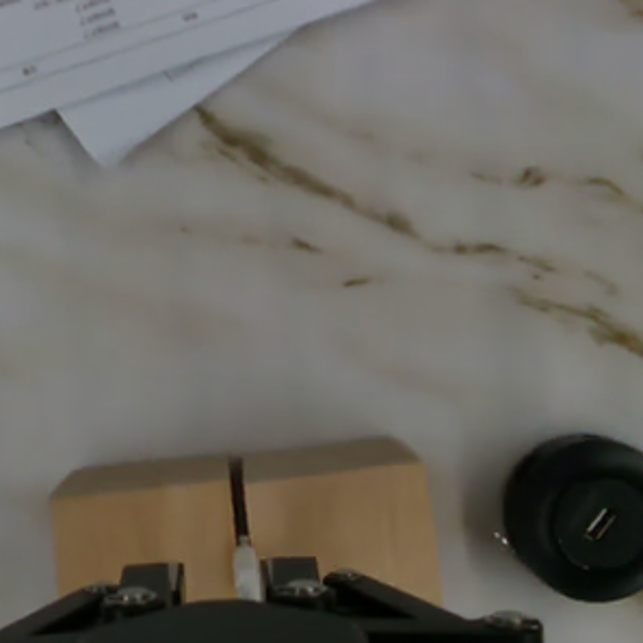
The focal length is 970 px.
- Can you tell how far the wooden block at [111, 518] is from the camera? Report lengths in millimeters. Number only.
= 317
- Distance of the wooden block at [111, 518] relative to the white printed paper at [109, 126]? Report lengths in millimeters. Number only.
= 149
